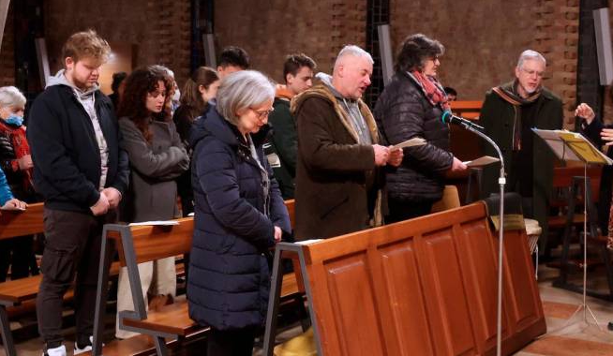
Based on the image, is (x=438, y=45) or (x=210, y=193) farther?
(x=438, y=45)

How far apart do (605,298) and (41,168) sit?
4467 mm

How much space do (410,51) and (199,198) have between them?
183cm

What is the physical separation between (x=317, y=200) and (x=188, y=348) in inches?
59.3

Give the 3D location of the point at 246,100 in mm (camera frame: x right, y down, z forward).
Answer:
(-263, -342, 3856)

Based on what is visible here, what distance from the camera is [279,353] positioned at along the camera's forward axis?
4109mm

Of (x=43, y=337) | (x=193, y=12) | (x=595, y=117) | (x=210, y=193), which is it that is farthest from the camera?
(x=193, y=12)

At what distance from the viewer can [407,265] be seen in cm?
427

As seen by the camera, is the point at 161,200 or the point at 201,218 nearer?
the point at 201,218

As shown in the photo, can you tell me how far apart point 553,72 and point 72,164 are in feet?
24.1

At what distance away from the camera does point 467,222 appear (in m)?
5.02

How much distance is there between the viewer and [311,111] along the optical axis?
171 inches

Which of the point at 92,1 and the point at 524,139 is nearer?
the point at 524,139

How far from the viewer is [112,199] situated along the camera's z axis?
15.2ft

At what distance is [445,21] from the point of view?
11886 mm

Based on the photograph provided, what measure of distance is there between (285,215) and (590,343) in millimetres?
2501

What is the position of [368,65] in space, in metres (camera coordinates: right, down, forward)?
(0.32, -0.58, 4.48)

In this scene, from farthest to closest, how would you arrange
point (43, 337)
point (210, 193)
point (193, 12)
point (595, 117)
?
1. point (193, 12)
2. point (595, 117)
3. point (43, 337)
4. point (210, 193)

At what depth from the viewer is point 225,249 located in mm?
3876

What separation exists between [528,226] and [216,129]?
283cm

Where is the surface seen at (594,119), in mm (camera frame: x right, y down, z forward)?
(1939, -394, 5912)

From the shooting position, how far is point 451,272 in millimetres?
4661

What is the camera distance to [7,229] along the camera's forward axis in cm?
511
